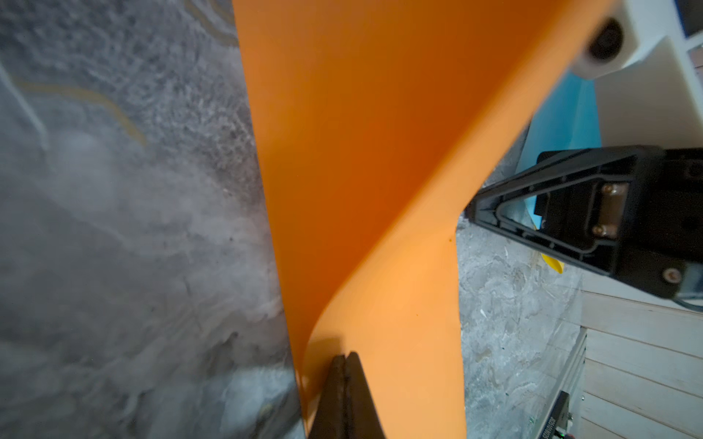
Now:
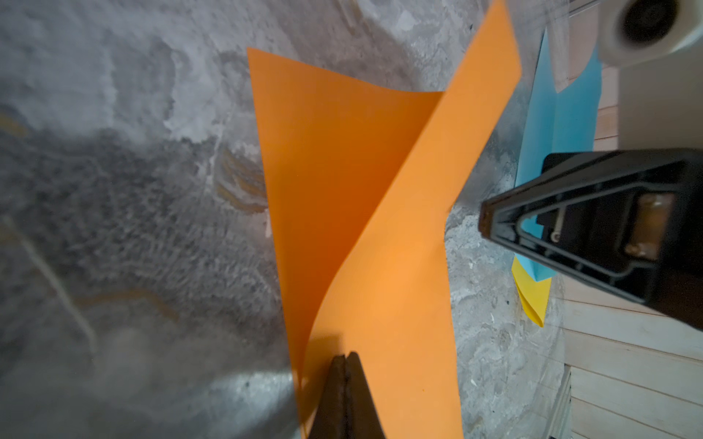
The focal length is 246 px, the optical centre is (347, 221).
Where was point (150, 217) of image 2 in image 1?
[102, 10]
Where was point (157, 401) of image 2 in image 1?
[127, 226]
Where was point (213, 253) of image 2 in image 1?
[183, 78]
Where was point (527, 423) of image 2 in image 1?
[538, 370]
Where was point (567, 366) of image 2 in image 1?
[583, 327]
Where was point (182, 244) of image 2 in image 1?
[144, 56]
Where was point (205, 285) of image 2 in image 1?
[176, 112]
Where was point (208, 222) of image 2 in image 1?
[174, 39]
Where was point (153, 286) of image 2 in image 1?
[112, 94]
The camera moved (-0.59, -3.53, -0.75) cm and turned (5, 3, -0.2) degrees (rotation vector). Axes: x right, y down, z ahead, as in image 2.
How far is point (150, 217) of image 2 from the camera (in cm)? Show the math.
Match in image 1: (102, 10)
Lens distortion: small, but non-square pixels can throw off triangulation
Depth by eye ≈ 5.8 cm
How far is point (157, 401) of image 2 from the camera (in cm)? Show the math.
Match in image 1: (127, 226)
Lens distortion: small, but non-square pixels can throw off triangulation
Depth by eye ≈ 5.9 cm
